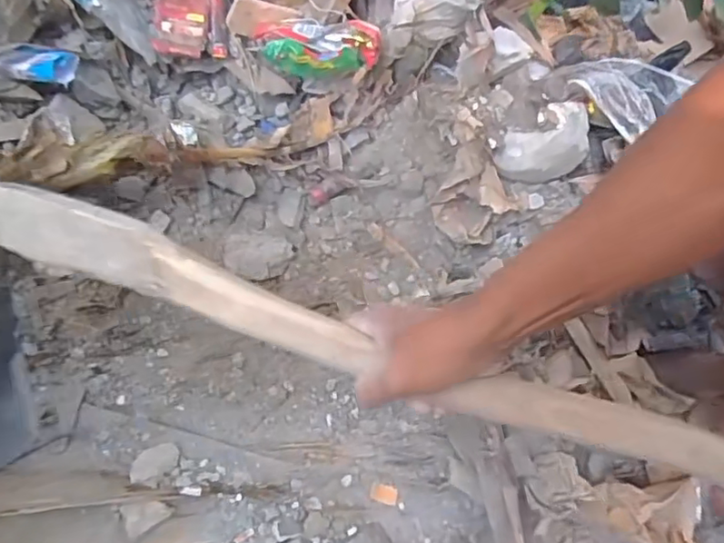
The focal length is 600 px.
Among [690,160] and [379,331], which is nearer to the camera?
[690,160]

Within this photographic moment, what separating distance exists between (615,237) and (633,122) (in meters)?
0.517

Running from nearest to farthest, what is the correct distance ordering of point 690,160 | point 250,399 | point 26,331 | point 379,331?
point 690,160 < point 379,331 < point 26,331 < point 250,399

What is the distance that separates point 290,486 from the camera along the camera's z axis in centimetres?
82.5

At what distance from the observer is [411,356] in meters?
0.407

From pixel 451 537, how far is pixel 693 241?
2.079ft

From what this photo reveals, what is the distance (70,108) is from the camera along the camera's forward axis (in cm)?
84.1

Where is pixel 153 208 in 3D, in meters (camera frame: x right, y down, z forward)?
(-0.306, -0.093, 0.877)

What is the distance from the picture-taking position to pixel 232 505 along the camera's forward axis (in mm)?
799

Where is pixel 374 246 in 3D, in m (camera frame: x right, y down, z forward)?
(0.020, -0.039, 0.934)

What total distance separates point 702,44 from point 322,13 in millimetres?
604

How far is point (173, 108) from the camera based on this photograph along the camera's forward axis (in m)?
0.919

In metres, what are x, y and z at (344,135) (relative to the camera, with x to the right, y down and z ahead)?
(-0.026, -0.207, 0.911)

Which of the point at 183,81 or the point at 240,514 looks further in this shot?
the point at 183,81

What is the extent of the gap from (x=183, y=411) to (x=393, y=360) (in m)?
0.512

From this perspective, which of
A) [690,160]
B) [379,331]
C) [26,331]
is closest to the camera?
[690,160]

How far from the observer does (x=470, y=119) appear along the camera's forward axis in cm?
85.6

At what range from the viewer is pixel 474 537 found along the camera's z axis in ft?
2.743

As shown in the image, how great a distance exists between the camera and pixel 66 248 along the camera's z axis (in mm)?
469

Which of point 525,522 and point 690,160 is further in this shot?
point 525,522

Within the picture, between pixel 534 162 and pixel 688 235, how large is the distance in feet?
1.782

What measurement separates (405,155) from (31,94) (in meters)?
0.540

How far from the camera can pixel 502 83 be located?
2.923 ft
